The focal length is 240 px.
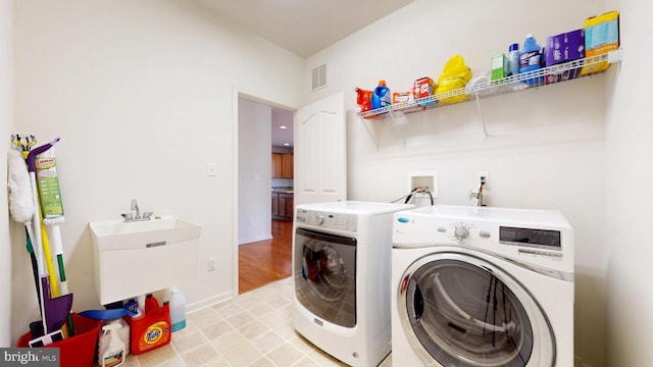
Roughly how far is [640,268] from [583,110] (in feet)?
3.11

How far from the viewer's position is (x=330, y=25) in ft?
7.66

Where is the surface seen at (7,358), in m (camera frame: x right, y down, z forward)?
(-1.37, 0.75, 1.05)

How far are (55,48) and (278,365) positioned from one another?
2.30m

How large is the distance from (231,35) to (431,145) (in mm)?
2044

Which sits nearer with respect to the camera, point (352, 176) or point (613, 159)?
point (613, 159)

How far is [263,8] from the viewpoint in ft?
6.90

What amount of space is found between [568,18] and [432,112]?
33.2 inches

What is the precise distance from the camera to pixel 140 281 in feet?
4.44

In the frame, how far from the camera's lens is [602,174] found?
1300mm

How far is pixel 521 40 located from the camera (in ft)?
4.97

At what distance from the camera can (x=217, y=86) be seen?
7.10 ft

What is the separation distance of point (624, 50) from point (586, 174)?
0.63 m

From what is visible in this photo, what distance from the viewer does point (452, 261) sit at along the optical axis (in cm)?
100

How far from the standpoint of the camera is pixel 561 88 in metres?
1.40

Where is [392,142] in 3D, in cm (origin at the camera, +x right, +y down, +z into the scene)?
(58, -37, 216)

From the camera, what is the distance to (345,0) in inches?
79.4

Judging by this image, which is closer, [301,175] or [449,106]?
[449,106]

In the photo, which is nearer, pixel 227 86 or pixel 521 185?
pixel 521 185

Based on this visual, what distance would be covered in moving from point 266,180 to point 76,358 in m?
3.45

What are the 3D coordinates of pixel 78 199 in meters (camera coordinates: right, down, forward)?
(-1.57, 0.10, 1.54)

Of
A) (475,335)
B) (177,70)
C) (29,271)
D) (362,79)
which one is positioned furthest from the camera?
(362,79)

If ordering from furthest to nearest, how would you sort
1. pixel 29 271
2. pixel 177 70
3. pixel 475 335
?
1. pixel 177 70
2. pixel 29 271
3. pixel 475 335
